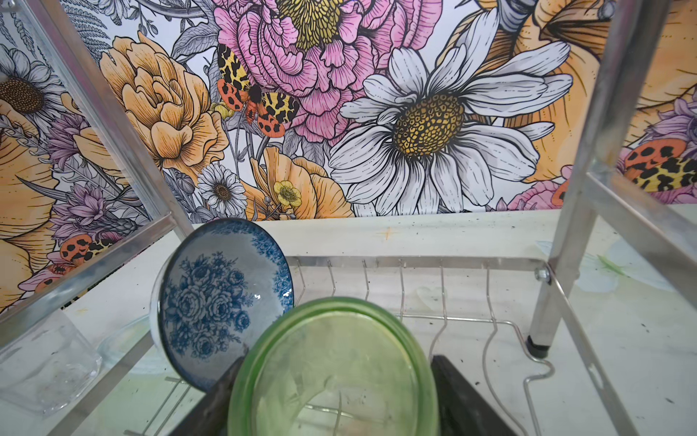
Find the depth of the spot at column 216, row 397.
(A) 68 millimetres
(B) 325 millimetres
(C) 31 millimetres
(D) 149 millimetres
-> A
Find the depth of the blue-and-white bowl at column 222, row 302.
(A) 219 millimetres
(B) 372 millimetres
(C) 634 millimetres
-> A
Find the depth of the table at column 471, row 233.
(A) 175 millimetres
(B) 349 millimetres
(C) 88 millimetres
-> B
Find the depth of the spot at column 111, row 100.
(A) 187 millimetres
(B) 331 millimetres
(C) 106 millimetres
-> A
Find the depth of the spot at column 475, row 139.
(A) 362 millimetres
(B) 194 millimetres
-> A
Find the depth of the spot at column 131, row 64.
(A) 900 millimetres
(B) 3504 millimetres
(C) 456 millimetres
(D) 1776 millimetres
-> C
